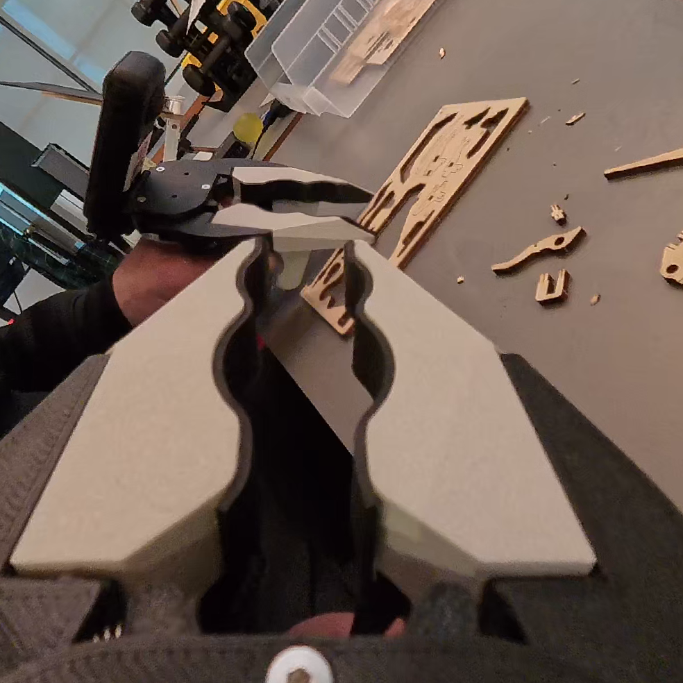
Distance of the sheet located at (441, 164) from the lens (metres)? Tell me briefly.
It's 0.339 metres away.

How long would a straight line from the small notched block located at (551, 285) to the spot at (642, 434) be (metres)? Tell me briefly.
Best guess: 0.073 metres.

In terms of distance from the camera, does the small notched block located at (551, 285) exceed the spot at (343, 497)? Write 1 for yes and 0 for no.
0

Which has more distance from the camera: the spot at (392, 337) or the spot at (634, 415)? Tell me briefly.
The farther one is the spot at (634, 415).

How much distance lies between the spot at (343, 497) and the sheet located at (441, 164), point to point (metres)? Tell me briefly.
Best guess: 0.205 metres.

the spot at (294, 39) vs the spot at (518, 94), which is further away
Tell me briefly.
It would be the spot at (294, 39).

